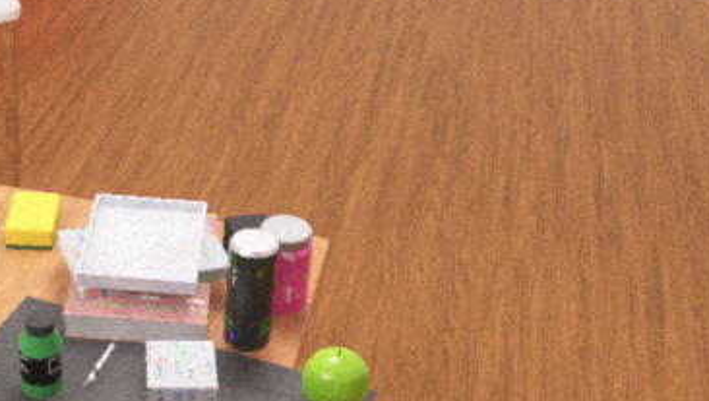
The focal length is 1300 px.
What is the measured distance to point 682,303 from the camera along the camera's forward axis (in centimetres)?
272.1

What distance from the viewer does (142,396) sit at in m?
1.341

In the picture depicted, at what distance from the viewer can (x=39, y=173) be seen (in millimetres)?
2884

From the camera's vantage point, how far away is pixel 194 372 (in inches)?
52.83

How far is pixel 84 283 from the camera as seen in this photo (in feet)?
4.639

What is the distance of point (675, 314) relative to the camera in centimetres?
268.1

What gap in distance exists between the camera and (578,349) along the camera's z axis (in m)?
2.539

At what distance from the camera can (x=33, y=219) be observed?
155.4 cm

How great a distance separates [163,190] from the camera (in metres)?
2.878
